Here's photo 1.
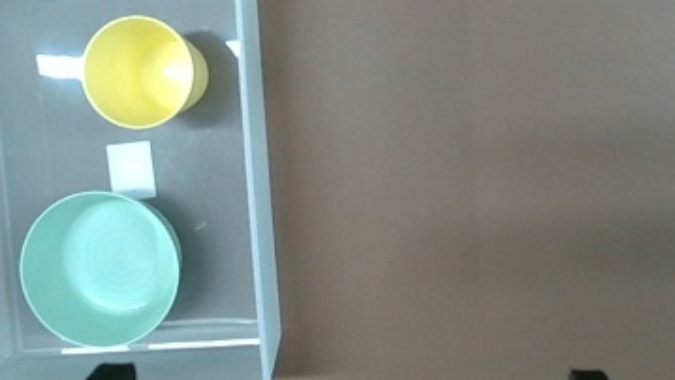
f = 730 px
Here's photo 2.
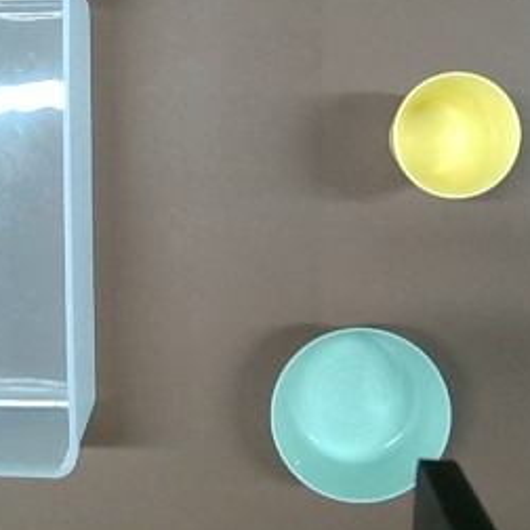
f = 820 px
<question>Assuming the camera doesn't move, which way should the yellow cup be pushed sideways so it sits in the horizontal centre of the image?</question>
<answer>left</answer>
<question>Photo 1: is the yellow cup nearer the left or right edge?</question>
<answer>left</answer>
